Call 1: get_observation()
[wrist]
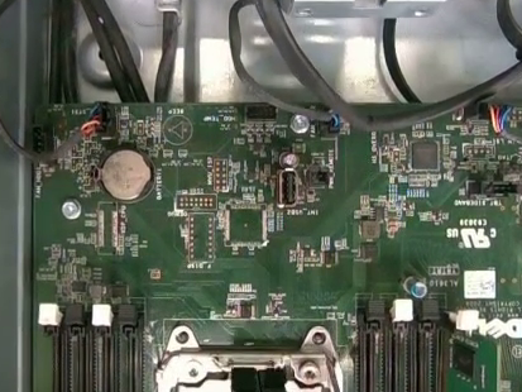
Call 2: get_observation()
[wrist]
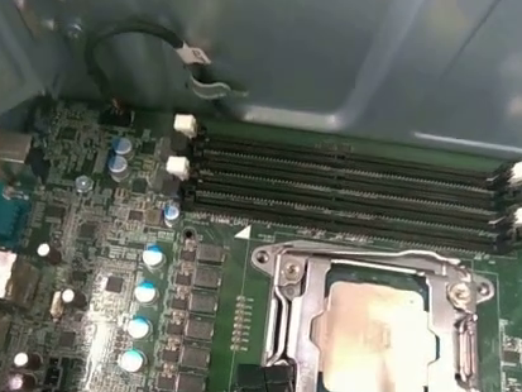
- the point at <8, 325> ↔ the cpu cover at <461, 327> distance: 17.9 centimetres
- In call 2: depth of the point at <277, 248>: 21.2 centimetres
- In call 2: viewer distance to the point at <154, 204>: 21.6 centimetres
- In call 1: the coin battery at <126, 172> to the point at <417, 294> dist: 12.5 centimetres
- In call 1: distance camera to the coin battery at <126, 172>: 19.9 centimetres
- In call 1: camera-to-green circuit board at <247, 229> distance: 20.7 centimetres
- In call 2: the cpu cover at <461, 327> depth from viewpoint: 20.4 centimetres
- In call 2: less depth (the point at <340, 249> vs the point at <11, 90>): the point at <11, 90>
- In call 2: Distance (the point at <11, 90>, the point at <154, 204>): 7.5 centimetres
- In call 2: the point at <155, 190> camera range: 21.7 centimetres
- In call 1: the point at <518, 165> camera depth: 21.3 centimetres
